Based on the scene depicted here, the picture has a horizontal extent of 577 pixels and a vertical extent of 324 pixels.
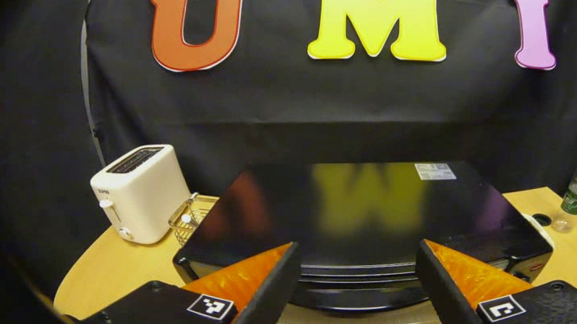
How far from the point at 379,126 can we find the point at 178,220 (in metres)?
0.475

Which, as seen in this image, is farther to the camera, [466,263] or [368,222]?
[368,222]

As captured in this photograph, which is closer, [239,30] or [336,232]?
[336,232]

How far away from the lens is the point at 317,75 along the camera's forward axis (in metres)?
0.551

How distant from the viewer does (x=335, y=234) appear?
0.601ft

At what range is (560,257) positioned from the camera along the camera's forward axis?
0.704 ft

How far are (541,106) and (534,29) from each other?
0.819 ft

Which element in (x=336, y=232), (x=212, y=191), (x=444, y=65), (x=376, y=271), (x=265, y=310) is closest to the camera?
(x=265, y=310)

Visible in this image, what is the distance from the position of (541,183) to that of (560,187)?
0.396 feet

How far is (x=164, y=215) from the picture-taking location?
46.8cm

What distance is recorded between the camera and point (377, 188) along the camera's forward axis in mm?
233

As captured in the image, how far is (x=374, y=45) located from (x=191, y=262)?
575mm

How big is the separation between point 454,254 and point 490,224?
0.086 m

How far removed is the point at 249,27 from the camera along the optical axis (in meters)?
0.534

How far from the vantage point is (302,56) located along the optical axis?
542 mm

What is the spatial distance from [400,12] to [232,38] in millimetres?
407

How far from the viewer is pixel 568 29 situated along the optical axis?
0.955ft

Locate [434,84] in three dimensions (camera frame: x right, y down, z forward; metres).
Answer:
(0.330, -0.205, 0.501)

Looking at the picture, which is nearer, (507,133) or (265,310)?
(265,310)

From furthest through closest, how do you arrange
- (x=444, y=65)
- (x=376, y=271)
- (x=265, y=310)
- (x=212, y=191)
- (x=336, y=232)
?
(x=212, y=191), (x=444, y=65), (x=336, y=232), (x=376, y=271), (x=265, y=310)

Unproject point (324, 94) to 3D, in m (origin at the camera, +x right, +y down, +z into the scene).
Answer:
(0.077, -0.171, 0.561)

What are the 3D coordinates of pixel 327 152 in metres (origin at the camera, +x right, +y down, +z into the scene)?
(0.091, -0.026, 0.599)

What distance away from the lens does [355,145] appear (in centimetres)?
58.4
